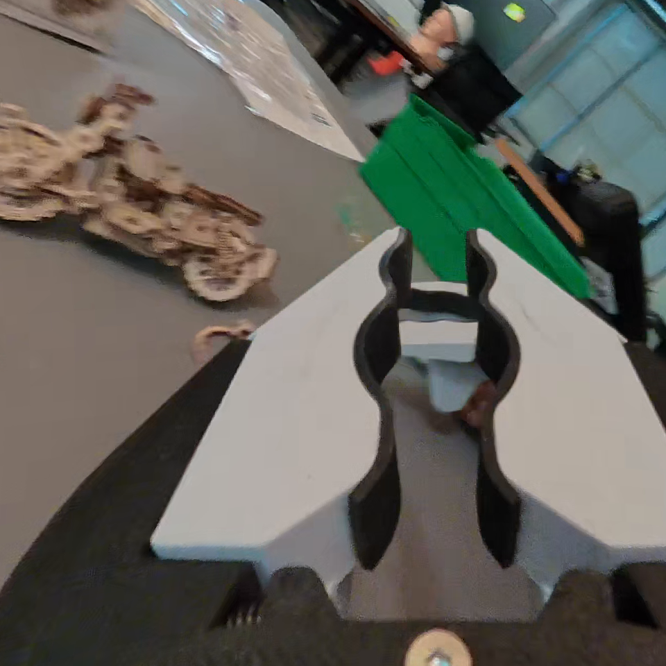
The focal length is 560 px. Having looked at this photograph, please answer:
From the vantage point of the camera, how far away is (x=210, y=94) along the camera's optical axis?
461 millimetres

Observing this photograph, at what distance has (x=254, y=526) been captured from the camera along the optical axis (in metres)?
0.071

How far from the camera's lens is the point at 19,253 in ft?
0.775

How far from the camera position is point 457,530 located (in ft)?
1.018

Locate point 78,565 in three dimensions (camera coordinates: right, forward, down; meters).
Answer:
(-0.026, 0.071, 0.025)

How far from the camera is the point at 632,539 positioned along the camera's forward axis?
0.061 meters

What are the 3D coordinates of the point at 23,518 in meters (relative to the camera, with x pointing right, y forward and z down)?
(-0.080, 0.180, 0.049)

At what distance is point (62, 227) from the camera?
26.0cm

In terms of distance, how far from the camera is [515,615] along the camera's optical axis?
0.295 m

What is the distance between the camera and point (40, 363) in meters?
0.213

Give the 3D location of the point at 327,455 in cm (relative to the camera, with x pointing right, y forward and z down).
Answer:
(0.1, 7.8, 1.6)

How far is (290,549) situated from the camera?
6.9cm
